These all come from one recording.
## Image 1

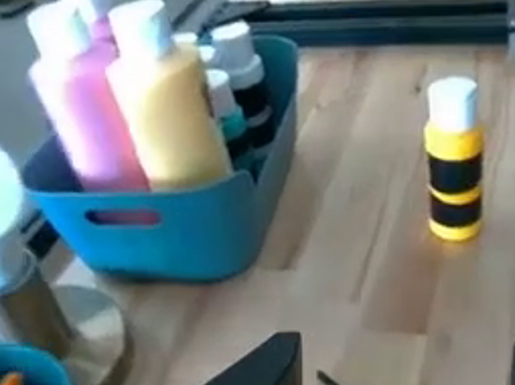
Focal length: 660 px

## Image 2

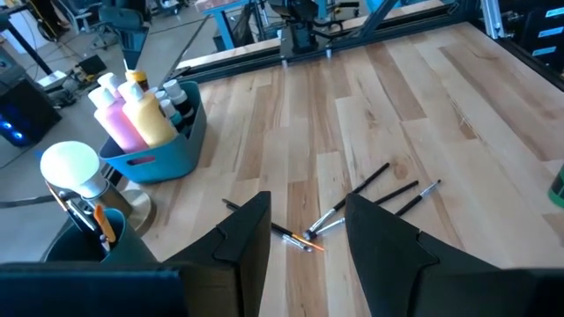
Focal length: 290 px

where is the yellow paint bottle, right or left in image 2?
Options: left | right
left
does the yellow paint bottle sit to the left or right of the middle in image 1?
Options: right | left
right
